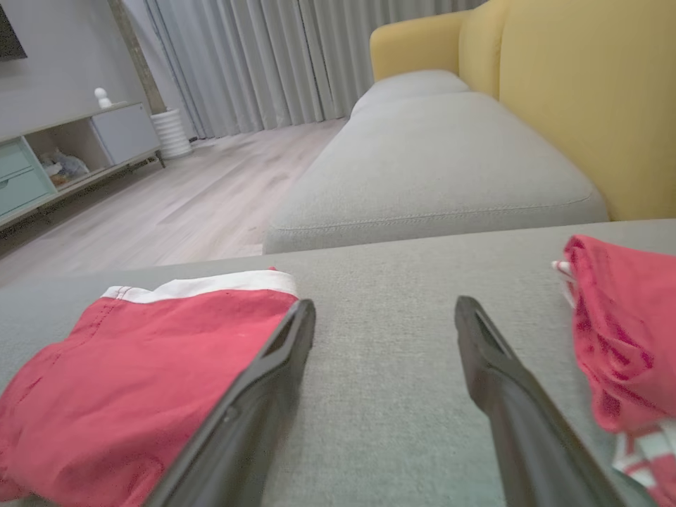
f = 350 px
(1) Is the distance from the camera to the spot at (648, 472) smaller than the distance from the camera to the spot at (34, 20)?
Solution: Yep.
(2) Depth to the spot at (67, 344), please.
Solution: 24.1 centimetres.
(3) I need to know which is nearer the camera, the spot at (434, 336) or the spot at (201, 143).
Solution: The spot at (434, 336).
(4) What distance is the spot at (314, 26) from the camera at?
Solution: 319.1 centimetres.
(5) quick q: the spot at (180, 363) under 40 centimetres from the cam?
Solution: Yep.
(6) The spot at (67, 344) to the spot at (34, 20), how far?
Solution: 316.2 centimetres.
